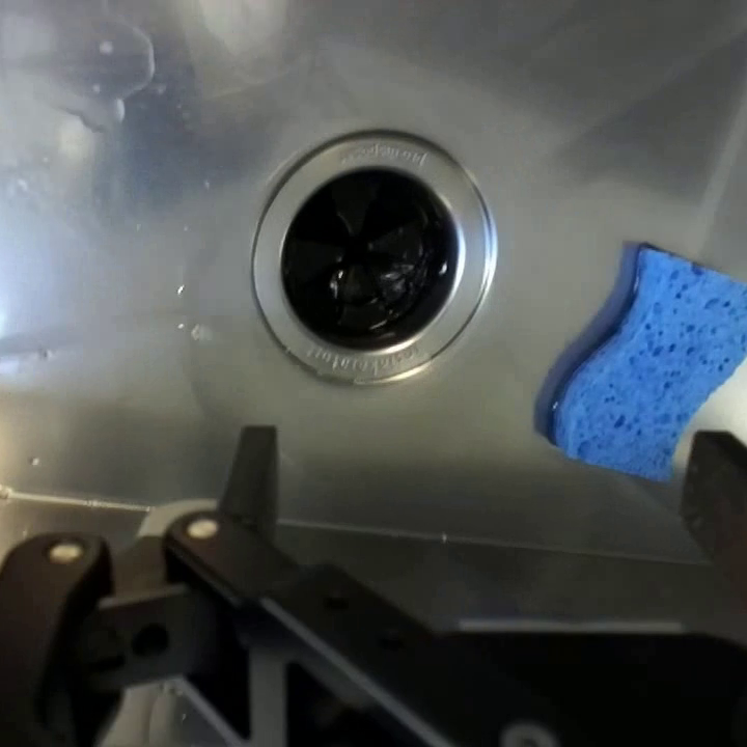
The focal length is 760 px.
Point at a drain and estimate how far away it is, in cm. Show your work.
Location: (371, 259)
Edges: (282, 345), (460, 167)
Size in the image = √((460 − 282)² + (345 − 167)²) = 252 px
True size ≈ 11.8 cm
Depth = focal length × true size / size in the image = 760 × 11.8 / 252 = 35.6 cm
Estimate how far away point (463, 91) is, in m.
0.34
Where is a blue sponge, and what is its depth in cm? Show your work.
Location: (658, 362)
Edges: (588, 463), (706, 268)
Size in the image = √((706 − 588)² + (463 − 268)²) = 228 px
True size ≈ 11.4 cm
Depth = focal length × true size / size in the image = 760 × 11.4 / 228 = 38.0 cm
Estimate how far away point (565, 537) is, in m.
0.44
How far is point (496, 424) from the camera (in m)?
0.41
